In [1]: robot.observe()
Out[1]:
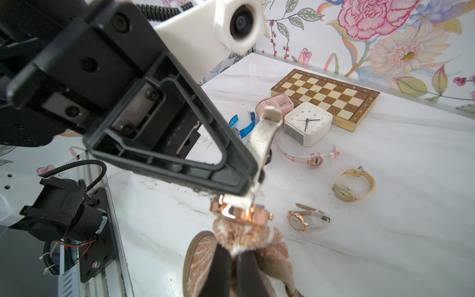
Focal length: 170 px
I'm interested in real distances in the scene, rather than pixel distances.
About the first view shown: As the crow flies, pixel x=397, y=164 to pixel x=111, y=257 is 59 centimetres.
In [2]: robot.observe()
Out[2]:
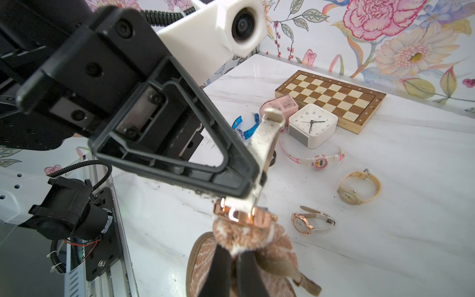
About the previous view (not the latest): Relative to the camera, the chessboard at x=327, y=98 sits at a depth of 44 centimetres.
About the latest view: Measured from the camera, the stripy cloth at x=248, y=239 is 7 centimetres away.
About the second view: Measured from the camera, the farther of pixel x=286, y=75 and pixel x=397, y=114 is pixel x=286, y=75.
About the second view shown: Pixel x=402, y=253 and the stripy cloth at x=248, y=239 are 32 centimetres apart.
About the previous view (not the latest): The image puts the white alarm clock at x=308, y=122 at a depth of 39 centimetres.
